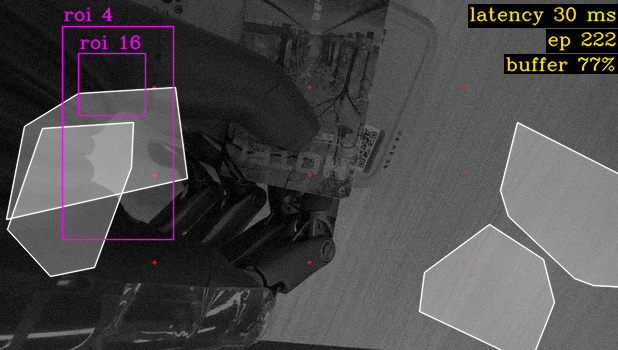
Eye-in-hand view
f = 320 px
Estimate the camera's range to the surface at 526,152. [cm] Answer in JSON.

{"value_cm": 17.3}

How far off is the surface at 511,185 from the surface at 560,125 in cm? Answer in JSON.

{"value_cm": 4.1}

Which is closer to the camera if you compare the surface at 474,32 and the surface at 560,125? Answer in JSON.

{"value": "surface at 474,32"}

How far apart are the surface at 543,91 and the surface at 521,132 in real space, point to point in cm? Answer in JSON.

{"value_cm": 2.3}

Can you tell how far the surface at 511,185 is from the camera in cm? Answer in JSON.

{"value_cm": 17.8}

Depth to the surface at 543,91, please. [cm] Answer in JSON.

{"value_cm": 16.3}

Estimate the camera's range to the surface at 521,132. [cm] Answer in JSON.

{"value_cm": 16.8}

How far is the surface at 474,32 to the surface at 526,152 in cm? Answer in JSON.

{"value_cm": 7.4}

